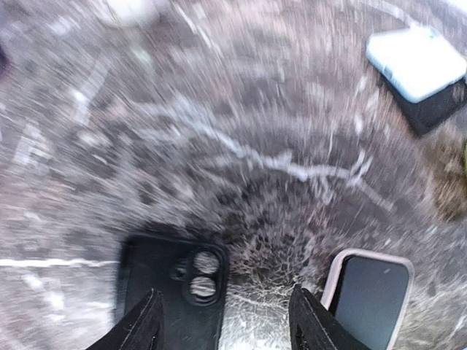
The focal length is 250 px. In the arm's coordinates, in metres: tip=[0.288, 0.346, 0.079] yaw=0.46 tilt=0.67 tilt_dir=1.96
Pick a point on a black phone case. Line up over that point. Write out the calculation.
Black phone case: at (153, 260)
Where the gripper would land: (223, 274)
Gap right in the picture ≈ -0.048 m
Gap up in the picture ≈ 0.009 m
Picture right, in the arm's axes = (cos(yaw), sin(yaw)) = (cos(0.46), sin(0.46)) = (0.896, 0.444)
Picture up, in the arm's axes = (-sin(yaw), cos(yaw)) = (-0.444, 0.896)
Move = gap right * picture right + gap up * picture up = -0.048 * (0.896, 0.444) + 0.009 * (-0.444, 0.896) = (-0.047, -0.013) m
Goal = tip + move = (0.288, 0.346) + (-0.047, -0.013) = (0.241, 0.333) m
Distance to move = sqrt((-0.047)^2 + (-0.013)^2) = 0.049 m
Lined up before moving (within 0.02 m)? 0.049 >= 0.02, so no
